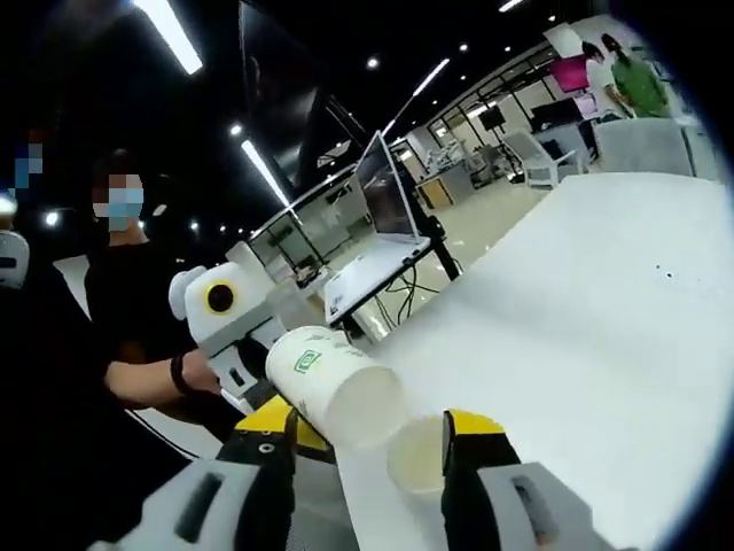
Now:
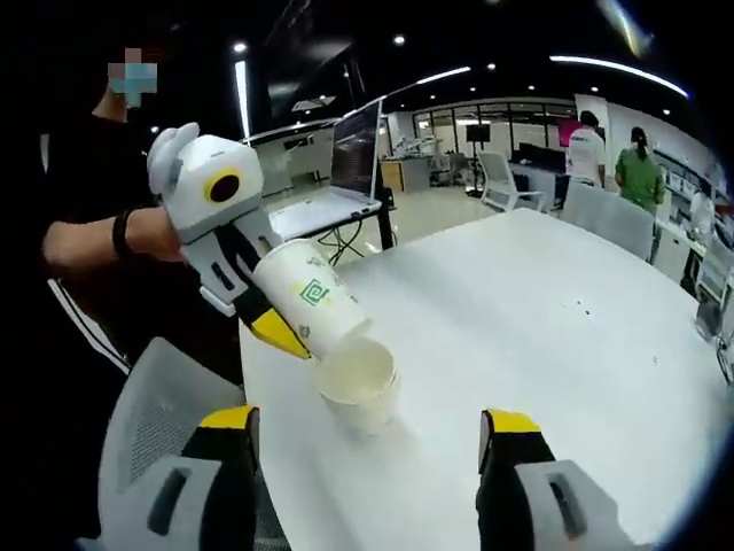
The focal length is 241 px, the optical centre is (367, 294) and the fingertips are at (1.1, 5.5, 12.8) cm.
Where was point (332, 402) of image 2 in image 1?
[397, 481]
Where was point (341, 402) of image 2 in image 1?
[407, 479]
